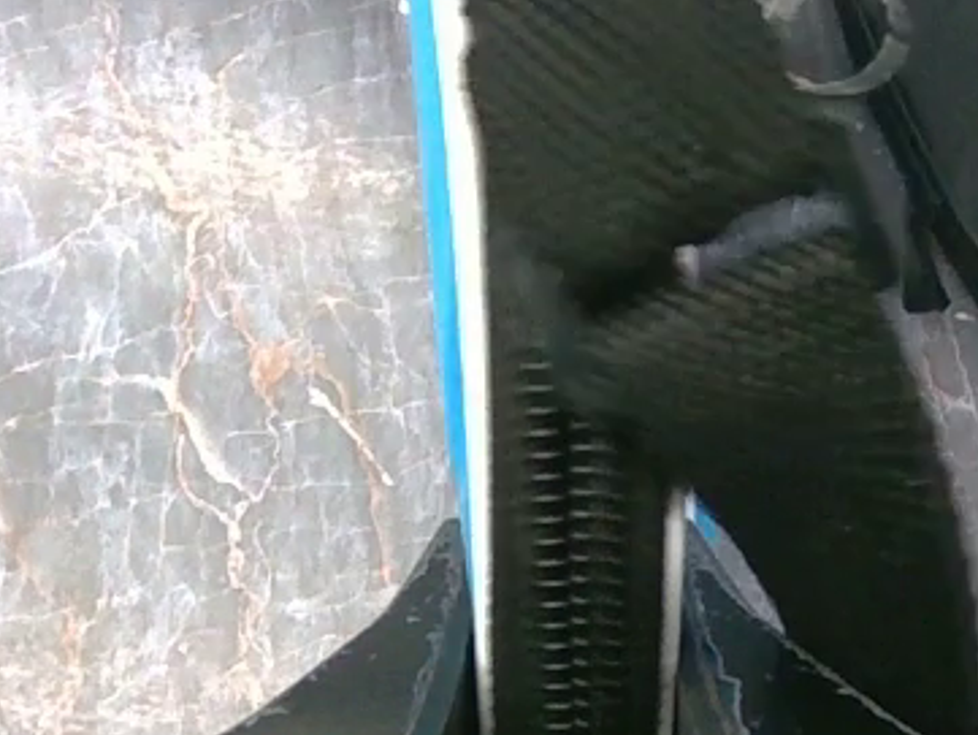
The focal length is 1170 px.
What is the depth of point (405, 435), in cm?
31.7
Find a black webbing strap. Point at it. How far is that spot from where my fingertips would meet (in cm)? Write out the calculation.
Where the fingertips would meet: pixel (577, 543), depth ≈ 15.0 cm
Black webbing strap: pixel (648, 128), depth ≈ 7.8 cm
Forward = object depth - fingertip depth = 7.8 - 15.0 = -7.2 cm
Right of the fingertips ≈ 0.5 cm
Down from the fingertips ≈ -3.6 cm
Straight-line distance = sqrt(forward^2 + right^2 + down^2) = sqrt((-7.2)^2 + 0.5^2 + (-3.6)^2) = 8.1 cm
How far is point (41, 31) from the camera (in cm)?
31.4
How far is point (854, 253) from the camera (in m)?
0.08
